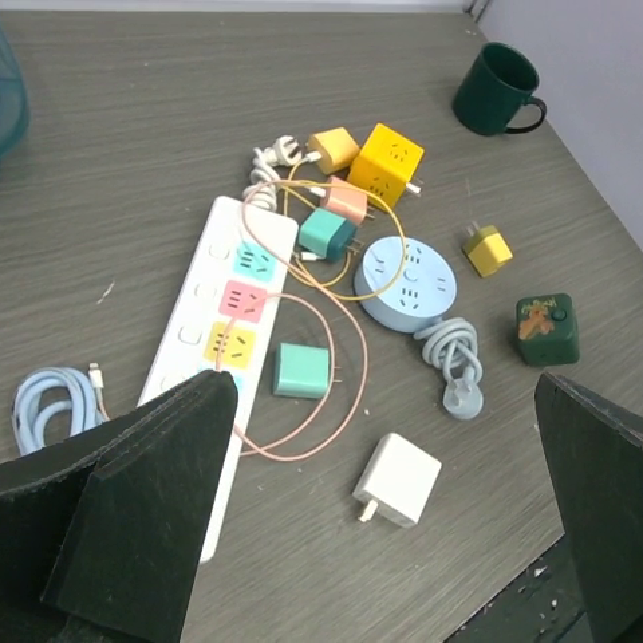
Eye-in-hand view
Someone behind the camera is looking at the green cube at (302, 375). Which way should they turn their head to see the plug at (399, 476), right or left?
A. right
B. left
A. right
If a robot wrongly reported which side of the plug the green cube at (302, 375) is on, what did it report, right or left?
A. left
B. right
B. right
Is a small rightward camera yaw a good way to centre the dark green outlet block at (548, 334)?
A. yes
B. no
A. yes
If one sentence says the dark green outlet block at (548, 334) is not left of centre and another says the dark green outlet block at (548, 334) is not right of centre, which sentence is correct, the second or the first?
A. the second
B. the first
B. the first
